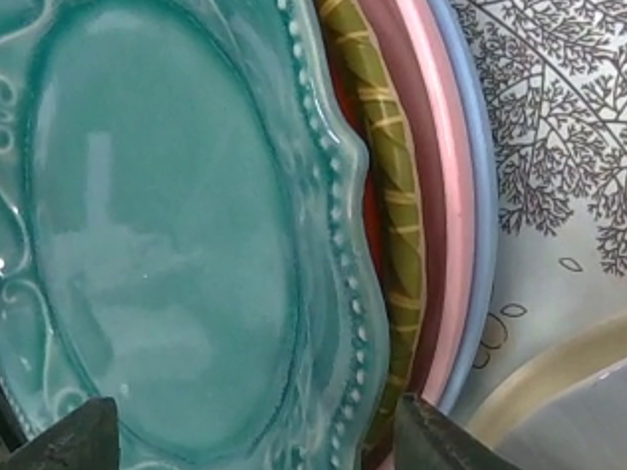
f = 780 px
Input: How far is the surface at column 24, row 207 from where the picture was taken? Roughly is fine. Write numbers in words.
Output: eleven inches
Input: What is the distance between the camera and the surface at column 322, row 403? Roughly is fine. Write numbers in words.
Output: six inches
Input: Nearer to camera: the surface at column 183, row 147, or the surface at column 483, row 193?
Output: the surface at column 483, row 193
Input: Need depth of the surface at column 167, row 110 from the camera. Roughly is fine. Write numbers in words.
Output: eight inches
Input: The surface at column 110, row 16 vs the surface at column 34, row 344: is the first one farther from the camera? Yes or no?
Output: no
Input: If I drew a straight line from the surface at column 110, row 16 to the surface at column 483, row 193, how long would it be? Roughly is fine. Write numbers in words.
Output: four inches
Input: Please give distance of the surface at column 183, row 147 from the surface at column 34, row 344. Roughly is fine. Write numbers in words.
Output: five inches
